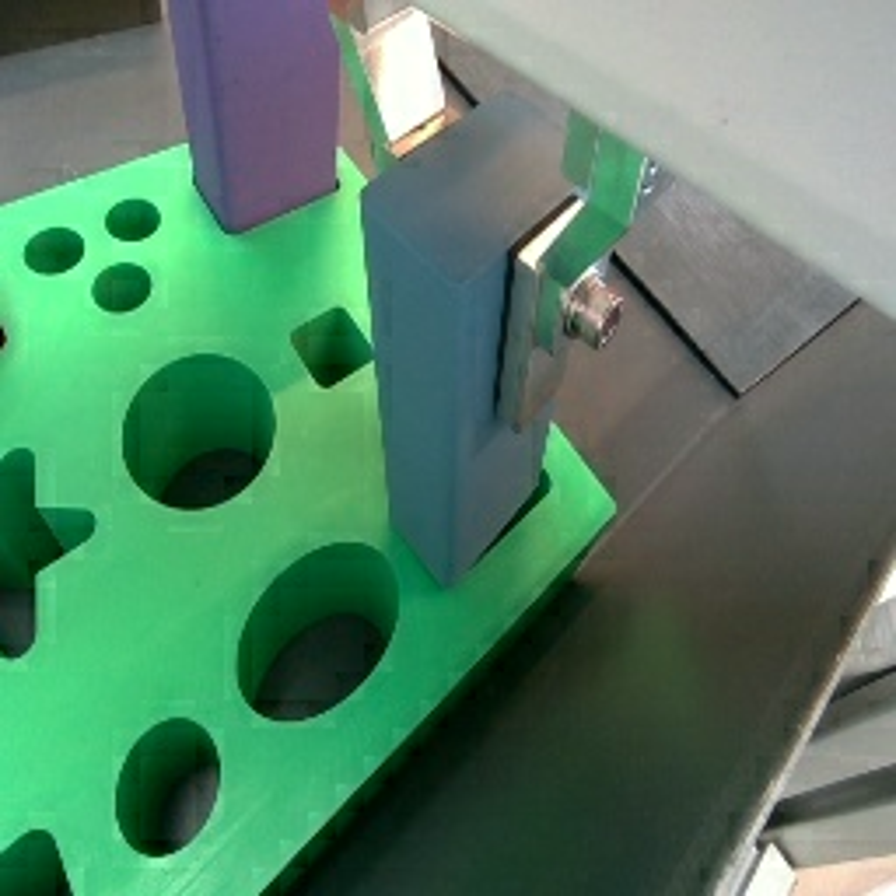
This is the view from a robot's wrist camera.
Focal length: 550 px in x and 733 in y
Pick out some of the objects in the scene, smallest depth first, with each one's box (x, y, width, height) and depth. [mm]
- green shape sorting board: [0, 147, 612, 749], 169 mm
- purple rectangular block: [168, 0, 172, 231], 211 mm

